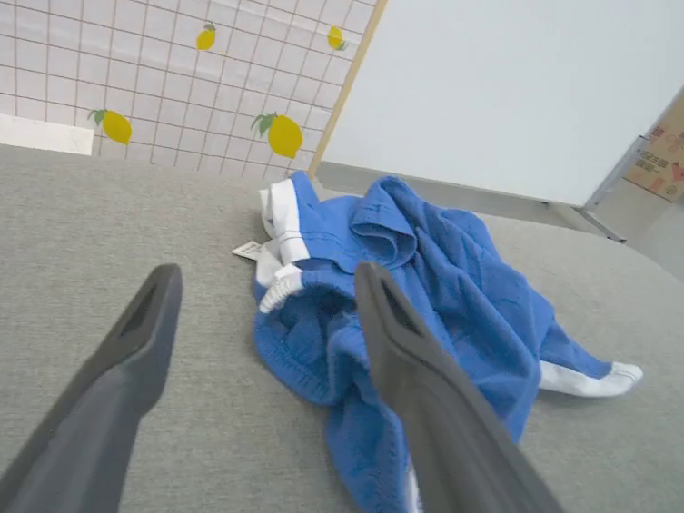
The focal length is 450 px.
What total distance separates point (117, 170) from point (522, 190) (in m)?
1.465

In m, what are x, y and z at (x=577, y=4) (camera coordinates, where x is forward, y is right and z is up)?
(1.195, 0.569, 0.617)

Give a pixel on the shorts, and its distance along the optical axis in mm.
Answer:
[441,316], 292 mm

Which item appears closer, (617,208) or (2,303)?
(2,303)

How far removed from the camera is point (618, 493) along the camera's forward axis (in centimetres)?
28.4

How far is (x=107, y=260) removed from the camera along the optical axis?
0.815 ft

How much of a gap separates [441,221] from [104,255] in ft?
0.731

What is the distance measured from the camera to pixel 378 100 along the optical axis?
3.833 ft

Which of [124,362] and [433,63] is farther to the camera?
[433,63]

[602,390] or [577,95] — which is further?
[577,95]

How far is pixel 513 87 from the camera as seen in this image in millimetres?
1297

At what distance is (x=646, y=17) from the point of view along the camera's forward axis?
4.249 feet

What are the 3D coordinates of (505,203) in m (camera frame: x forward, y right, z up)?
(1.626, 0.531, 0.178)

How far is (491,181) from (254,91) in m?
0.920

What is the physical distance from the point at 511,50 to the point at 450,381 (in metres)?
1.318

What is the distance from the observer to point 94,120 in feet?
2.484

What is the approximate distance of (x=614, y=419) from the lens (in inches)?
13.29

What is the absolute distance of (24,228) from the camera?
9.45 inches
